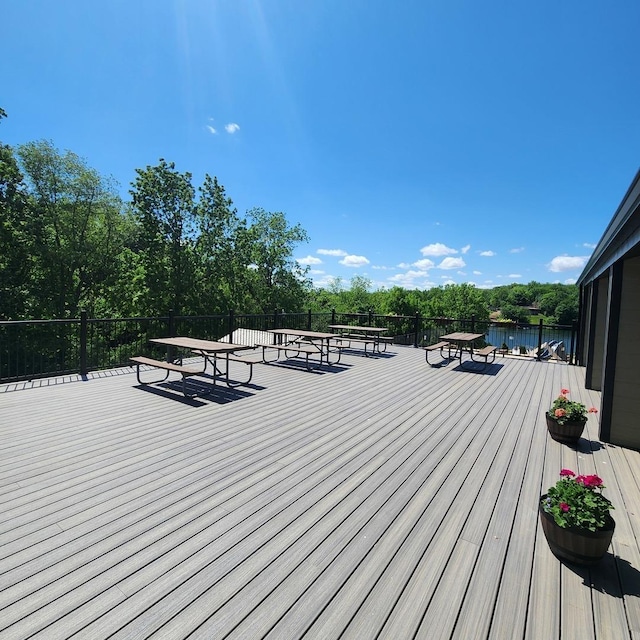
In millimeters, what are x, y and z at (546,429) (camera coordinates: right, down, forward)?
(2630, 1271, 3902)

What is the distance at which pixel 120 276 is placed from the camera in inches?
723

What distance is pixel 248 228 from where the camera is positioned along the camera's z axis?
22.7 metres

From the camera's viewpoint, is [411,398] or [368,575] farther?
[411,398]

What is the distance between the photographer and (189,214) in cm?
1942

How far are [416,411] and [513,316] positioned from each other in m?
61.3

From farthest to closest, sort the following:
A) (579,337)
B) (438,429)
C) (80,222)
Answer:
1. (80,222)
2. (579,337)
3. (438,429)

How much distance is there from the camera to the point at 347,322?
44.5 ft

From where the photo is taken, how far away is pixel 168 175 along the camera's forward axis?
1811 centimetres

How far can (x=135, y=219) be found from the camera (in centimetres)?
1847

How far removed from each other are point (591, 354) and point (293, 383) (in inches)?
203

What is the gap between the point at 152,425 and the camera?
11.8 feet

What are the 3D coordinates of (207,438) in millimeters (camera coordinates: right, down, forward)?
(-1110, 1169, 3316)

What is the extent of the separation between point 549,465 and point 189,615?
3031 mm

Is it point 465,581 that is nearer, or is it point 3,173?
point 465,581

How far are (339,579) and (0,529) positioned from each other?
192 centimetres

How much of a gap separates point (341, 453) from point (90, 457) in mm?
2143

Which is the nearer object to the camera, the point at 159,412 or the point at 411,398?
the point at 159,412

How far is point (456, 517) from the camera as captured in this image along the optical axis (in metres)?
2.15

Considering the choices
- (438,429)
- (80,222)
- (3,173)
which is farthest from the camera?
(80,222)

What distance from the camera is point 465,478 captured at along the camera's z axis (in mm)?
2686

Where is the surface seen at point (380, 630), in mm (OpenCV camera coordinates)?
(240, 1232, 1334)

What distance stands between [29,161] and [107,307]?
24.6 ft
